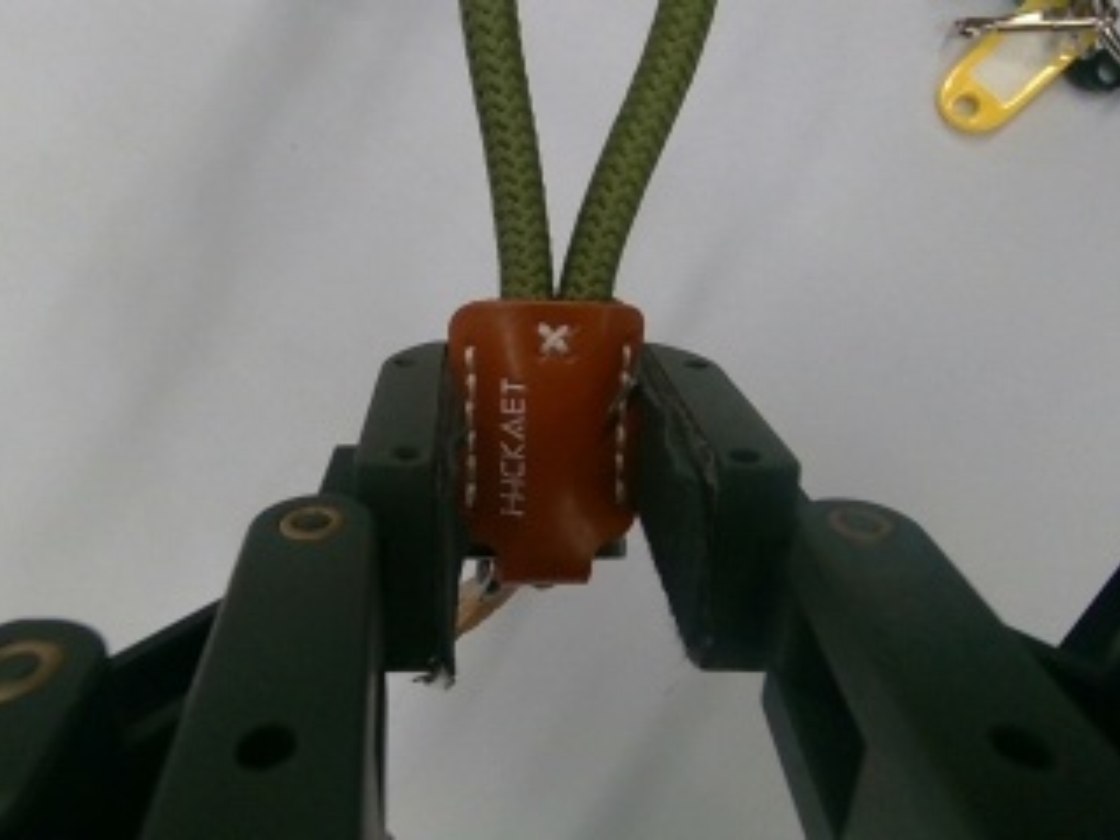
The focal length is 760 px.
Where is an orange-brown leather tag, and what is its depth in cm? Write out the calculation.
Location: (544, 355)
Edge pixels: (546, 302), (546, 582)
Span in the image = 582 − 302 = 280 px
Real span ≈ 4.0 cm
Distance = focal length × real span / span in the image = 760 × 4.0 / 280 = 10.9 cm
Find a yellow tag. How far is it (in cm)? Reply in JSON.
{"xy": [1013, 61], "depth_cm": 21.9}
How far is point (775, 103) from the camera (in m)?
0.225
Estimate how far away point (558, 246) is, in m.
0.227
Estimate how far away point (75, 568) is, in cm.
23.1
